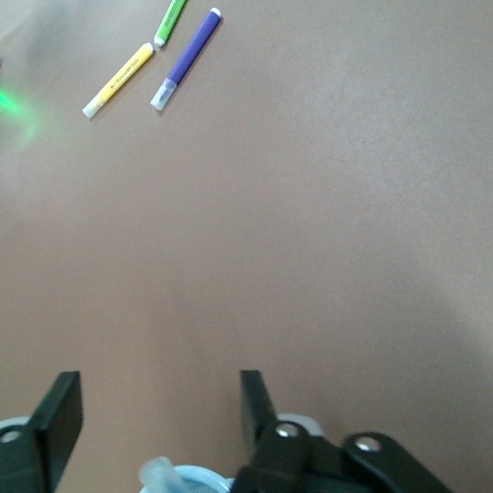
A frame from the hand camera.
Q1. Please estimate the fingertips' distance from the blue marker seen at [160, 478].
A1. 4.6 cm.

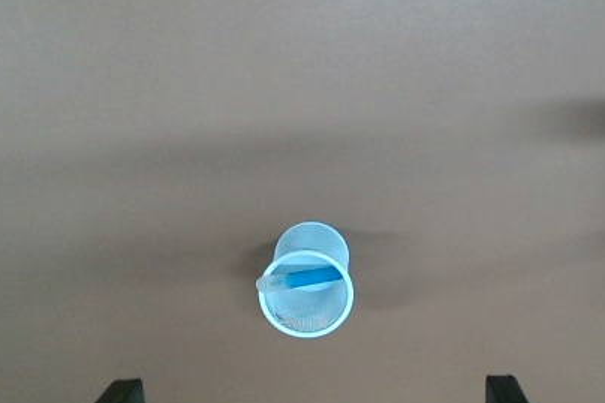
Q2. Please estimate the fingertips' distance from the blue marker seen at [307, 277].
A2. 42.1 cm.

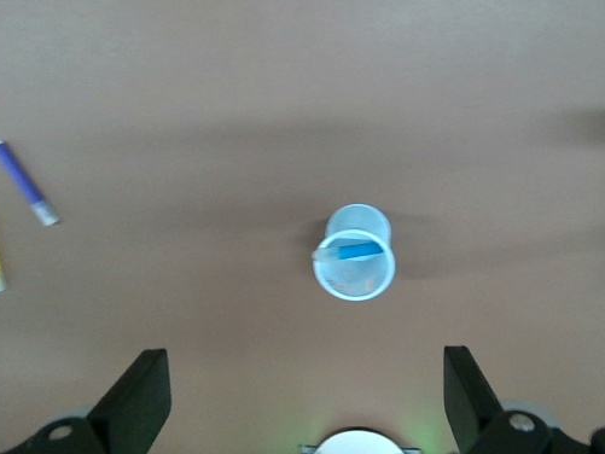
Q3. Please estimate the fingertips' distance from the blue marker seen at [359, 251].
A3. 40.3 cm.

